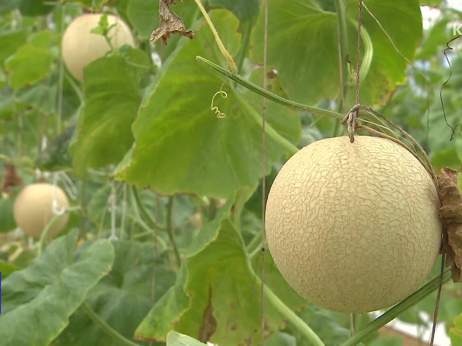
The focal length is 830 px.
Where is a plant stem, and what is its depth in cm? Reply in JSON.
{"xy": [412, 299], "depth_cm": 64.8}
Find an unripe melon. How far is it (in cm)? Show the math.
Position in the image: (353, 223)
Endpoints: (312, 143), (394, 303)
Apparent span = sqrt((394 - 312)^2 + (303 - 143)^2) = 180 px
Physical span: about 13.2 cm
Depth = focal length * physical span / apparent span = 830 * 13.2 / 180 = 60.9 cm
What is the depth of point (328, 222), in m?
0.602
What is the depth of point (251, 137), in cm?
92.6
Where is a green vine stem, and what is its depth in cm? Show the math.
Position in the image: (266, 92)
Endpoints: (196, 59), (340, 119)
Apparent span = sqrt((340 - 196)^2 + (119 - 59)^2) = 156 px
Physical span: about 11.9 cm
Depth = focal length * physical span / apparent span = 830 * 11.9 / 156 = 63.3 cm
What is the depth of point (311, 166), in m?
0.620
